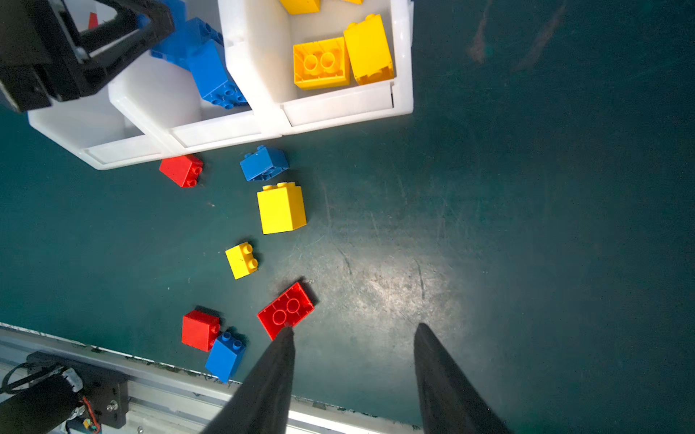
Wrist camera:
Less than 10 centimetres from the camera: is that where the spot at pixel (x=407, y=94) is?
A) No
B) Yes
A
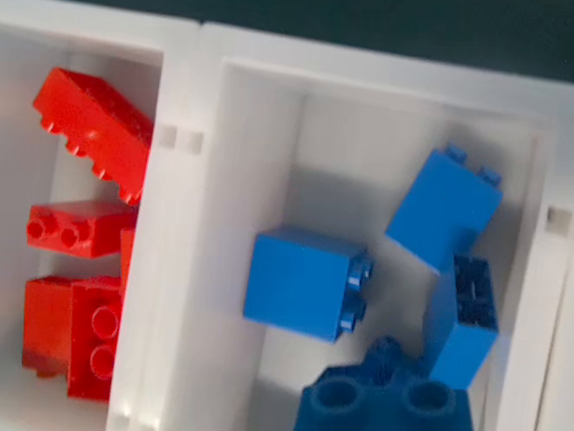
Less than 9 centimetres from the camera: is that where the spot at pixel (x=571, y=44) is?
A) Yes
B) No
B
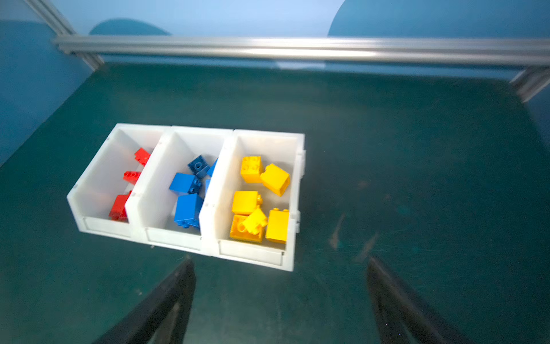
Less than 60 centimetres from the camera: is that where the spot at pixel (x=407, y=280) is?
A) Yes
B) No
A
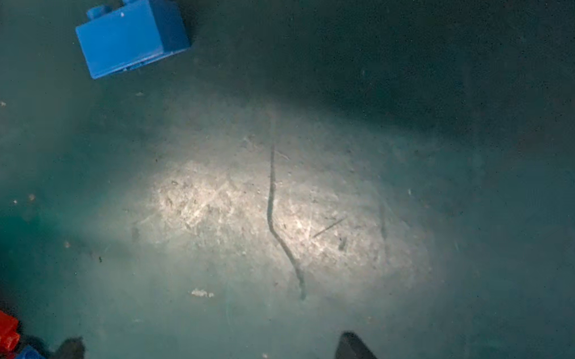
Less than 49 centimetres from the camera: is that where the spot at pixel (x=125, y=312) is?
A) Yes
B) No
A
